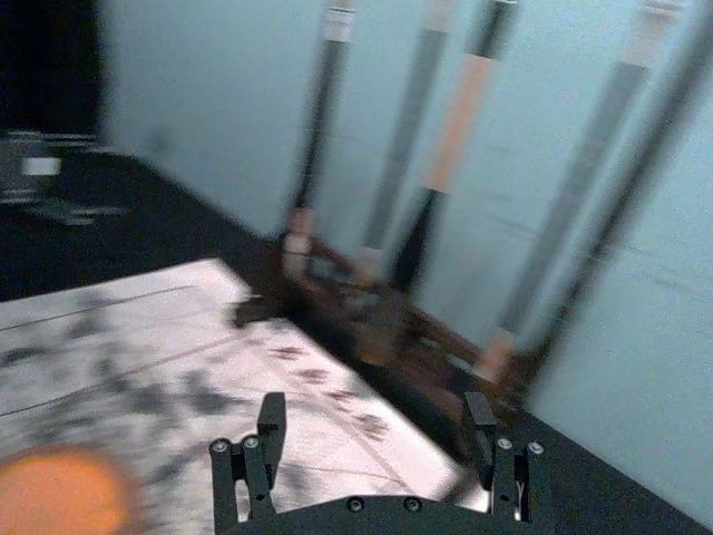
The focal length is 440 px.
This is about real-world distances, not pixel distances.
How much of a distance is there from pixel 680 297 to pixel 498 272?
0.141 m

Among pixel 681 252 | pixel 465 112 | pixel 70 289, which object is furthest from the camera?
pixel 70 289

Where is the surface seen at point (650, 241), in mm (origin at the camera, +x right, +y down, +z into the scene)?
(227, -20, 334)

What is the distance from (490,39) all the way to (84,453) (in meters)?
0.346

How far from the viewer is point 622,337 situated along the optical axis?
35.7 centimetres

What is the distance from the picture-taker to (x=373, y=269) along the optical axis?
34.7 centimetres

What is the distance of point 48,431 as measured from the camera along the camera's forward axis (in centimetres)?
28.8

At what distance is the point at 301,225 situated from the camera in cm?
39.3

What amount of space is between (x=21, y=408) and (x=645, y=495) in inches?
18.76

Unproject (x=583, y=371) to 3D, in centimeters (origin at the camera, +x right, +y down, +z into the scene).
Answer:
(20.0, 9.1, 38.1)

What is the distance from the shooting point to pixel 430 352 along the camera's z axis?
32.6cm

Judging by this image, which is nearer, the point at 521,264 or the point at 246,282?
the point at 521,264

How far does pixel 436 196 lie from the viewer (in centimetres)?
27.9

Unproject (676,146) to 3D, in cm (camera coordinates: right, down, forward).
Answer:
(23.3, -8.8, 31.4)

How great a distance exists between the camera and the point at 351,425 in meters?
0.351

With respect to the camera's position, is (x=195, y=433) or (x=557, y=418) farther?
(x=557, y=418)

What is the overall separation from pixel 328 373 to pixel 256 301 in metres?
0.102

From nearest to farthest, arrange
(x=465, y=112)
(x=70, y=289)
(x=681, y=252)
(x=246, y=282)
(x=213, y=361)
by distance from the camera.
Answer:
(x=465, y=112)
(x=681, y=252)
(x=213, y=361)
(x=70, y=289)
(x=246, y=282)

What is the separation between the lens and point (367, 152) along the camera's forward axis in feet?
1.606

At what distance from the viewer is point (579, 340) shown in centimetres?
37.8

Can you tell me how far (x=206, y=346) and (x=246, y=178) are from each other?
0.310 m

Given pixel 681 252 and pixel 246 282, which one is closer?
pixel 681 252

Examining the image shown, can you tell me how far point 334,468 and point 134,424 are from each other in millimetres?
146
